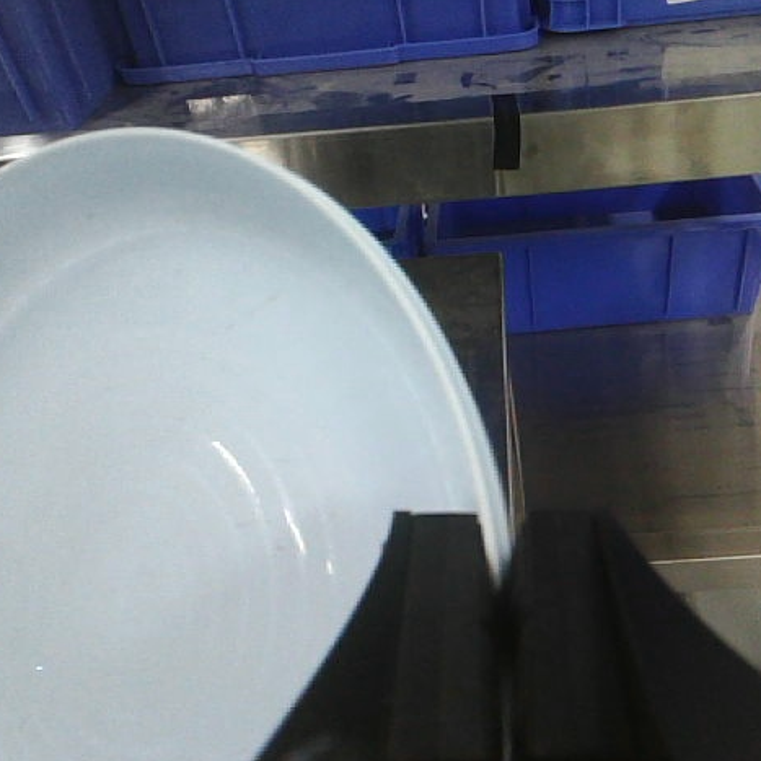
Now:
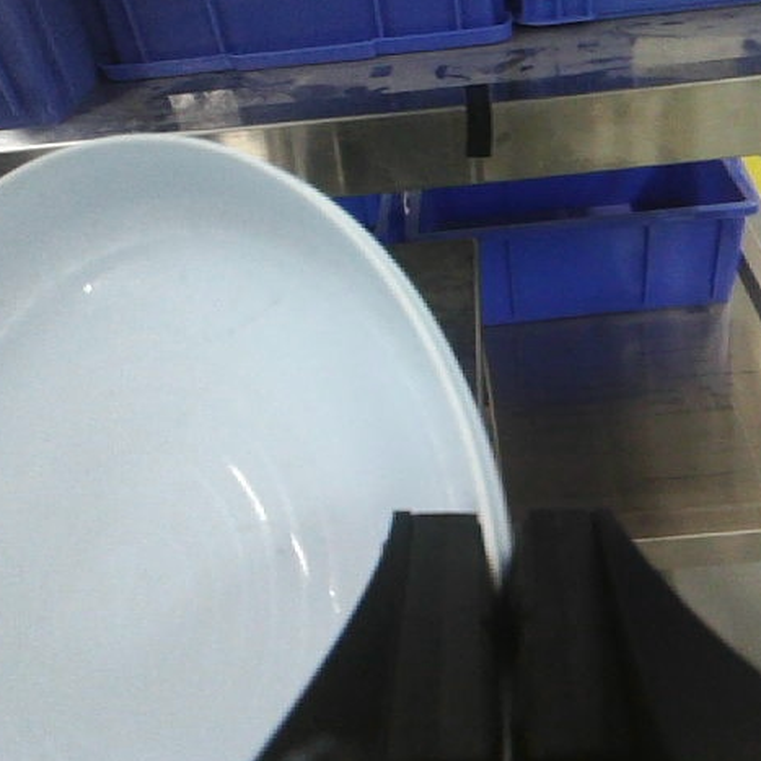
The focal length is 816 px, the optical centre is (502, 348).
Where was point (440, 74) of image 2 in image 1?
[466, 82]
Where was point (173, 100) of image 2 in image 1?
[192, 105]
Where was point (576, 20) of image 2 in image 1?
[604, 27]
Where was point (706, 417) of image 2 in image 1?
[730, 434]
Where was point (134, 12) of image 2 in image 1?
[154, 15]
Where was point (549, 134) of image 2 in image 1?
[577, 146]
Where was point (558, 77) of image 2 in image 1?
[587, 87]
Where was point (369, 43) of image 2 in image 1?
[392, 48]
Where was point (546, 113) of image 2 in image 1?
[575, 124]
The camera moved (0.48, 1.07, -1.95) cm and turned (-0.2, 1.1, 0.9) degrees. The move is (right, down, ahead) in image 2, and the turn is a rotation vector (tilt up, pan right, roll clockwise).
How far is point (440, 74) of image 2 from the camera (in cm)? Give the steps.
Same point in image 1: (466, 82)
Lens distortion: small
Without the rotation = (466, 82) rotated by (0.2, -1.1, -0.9) degrees = (446, 79)
Disparity in x = 446 - 440 = 6 px, too small to triangulate
Estimated depth: about 63.3 cm
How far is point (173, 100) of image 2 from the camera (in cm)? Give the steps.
Same point in image 1: (192, 105)
Lens distortion: small
Without the rotation = (192, 105) rotated by (0.2, -1.1, -0.9) degrees = (170, 105)
Disparity in y = 105 - 100 = 5 px, too small to triangulate
Estimated depth: about 64.2 cm
